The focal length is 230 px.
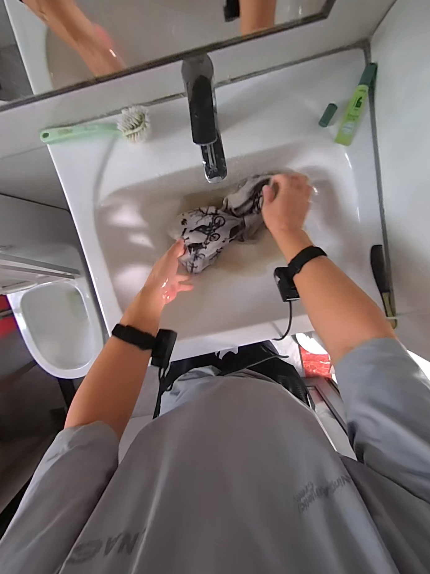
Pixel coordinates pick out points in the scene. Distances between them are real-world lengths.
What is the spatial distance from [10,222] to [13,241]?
0.070 meters

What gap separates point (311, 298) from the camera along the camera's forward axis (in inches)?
14.51

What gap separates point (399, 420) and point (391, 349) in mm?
82

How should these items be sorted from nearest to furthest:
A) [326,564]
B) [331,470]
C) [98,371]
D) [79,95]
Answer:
[326,564] → [331,470] → [98,371] → [79,95]

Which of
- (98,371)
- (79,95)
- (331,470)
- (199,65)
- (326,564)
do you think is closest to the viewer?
(326,564)

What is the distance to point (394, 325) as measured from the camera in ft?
1.569

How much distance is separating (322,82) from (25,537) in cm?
69.9

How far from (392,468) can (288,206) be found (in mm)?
400

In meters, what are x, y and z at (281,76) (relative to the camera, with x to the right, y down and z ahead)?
(0.118, -0.373, 0.409)

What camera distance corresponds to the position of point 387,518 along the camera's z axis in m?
0.156

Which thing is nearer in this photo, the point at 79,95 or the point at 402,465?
the point at 402,465

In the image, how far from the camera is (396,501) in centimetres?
16.4

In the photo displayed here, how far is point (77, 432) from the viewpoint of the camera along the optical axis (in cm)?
28.7

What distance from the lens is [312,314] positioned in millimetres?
364

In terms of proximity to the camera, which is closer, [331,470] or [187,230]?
[331,470]

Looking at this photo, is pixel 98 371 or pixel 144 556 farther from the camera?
pixel 98 371

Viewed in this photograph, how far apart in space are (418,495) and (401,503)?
0.056 feet

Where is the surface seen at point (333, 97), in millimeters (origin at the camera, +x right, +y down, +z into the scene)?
(210, -335, 406)

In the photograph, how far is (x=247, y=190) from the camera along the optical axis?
0.523 metres

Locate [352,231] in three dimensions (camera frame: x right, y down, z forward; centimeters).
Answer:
(28.4, -11.3, 47.3)

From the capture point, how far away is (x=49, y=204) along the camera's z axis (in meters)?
0.911

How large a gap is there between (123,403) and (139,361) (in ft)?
0.207

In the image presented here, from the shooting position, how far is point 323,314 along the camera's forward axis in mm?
349
